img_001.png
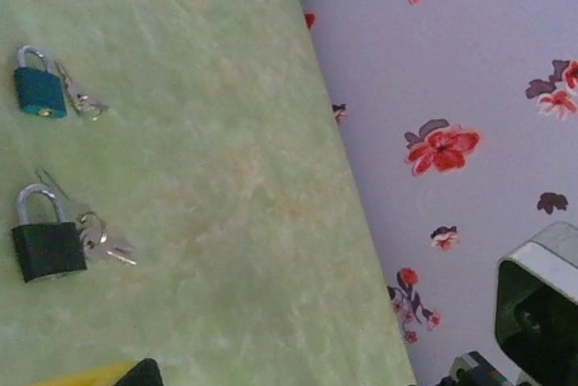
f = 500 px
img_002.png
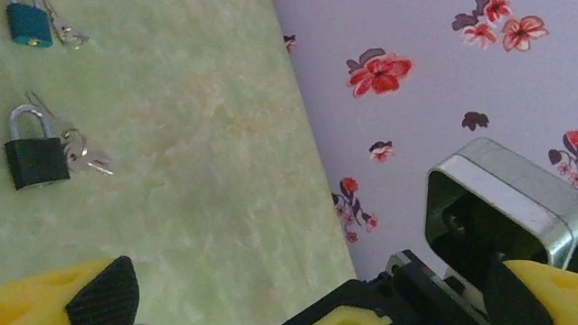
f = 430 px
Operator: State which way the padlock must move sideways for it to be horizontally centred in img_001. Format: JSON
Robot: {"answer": "right"}
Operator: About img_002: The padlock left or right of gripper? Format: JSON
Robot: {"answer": "left"}
